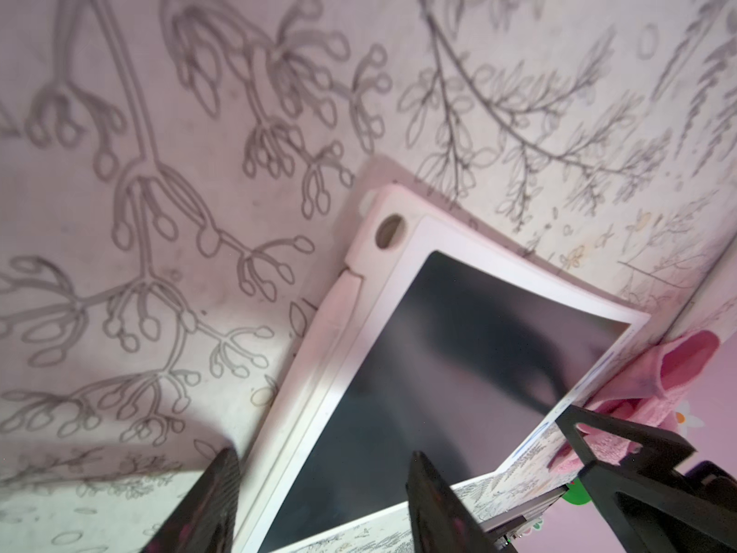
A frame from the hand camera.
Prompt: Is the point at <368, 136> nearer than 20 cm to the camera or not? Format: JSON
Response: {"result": true}

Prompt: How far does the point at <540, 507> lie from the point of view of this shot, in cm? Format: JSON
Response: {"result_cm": 54}

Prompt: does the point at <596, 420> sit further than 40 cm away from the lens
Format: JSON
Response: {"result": false}

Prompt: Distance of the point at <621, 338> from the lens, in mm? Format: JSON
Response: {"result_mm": 235}

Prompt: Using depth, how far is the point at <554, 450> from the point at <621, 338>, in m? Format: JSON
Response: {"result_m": 0.18}

